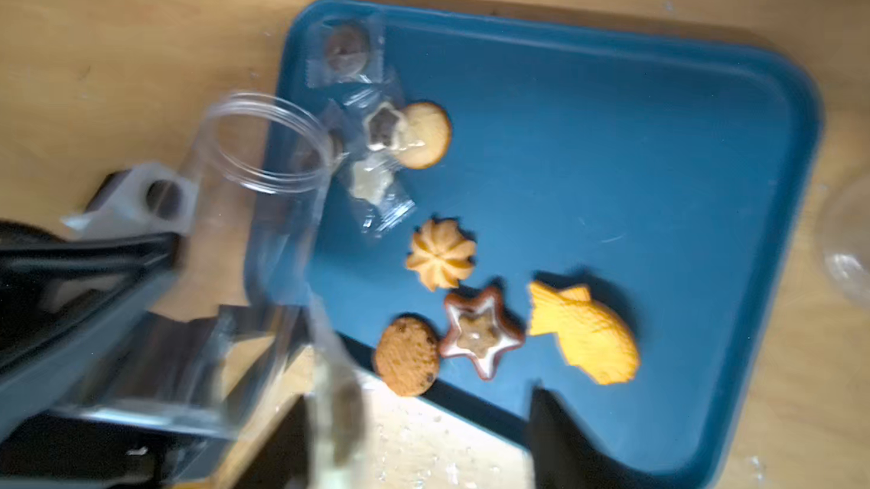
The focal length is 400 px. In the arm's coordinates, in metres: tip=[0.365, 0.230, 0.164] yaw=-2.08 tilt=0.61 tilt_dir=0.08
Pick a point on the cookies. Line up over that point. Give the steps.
Cookies: pixel (482, 331)
Where the gripper would land: (509, 288)
Gap right in the image ≈ -0.013 m
Gap up in the image ≈ -0.020 m
Image right, in the arm's axes = (cos(yaw), sin(yaw)) = (cos(-2.08), sin(-2.08)) = (-0.487, -0.873)
Image up, in the arm's axes = (-sin(yaw), cos(yaw)) = (0.873, -0.487)
Move = gap right × image right + gap up × image up = -0.013 × (-0.487, -0.873) + (-0.020) × (0.873, -0.487) = (-0.011, 0.021) m
Target = tip + move = (0.365, 0.230) + (-0.011, 0.021) = (0.354, 0.251) m
Distance to move = √((-0.011)² + 0.021²) = 0.024 m
Lined up already (within 0.02 m)? 0.024 ≥ 0.02, so no
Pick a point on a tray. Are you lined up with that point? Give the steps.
Tray: pixel (639, 113)
Where the gripper would land: (509, 288)
Gap right in the image ≈ 0.068 m
Gap up in the image ≈ 0.094 m
Image right, in the arm's axes = (cos(yaw), sin(yaw)) = (cos(-2.08), sin(-2.08)) = (-0.487, -0.873)
Image up, in the arm's axes = (-sin(yaw), cos(yaw)) = (0.873, -0.487)
Move = gap right × image right + gap up × image up = 0.068 × (-0.487, -0.873) + 0.094 × (0.873, -0.487) = (0.049, -0.105) m
Target = tip + move = (0.365, 0.230) + (0.049, -0.105) = (0.414, 0.125) m
Distance to move = √(0.049² + (-0.105)²) = 0.116 m
Lined up (within 0.02 m)? 0.116 ≥ 0.02, so no
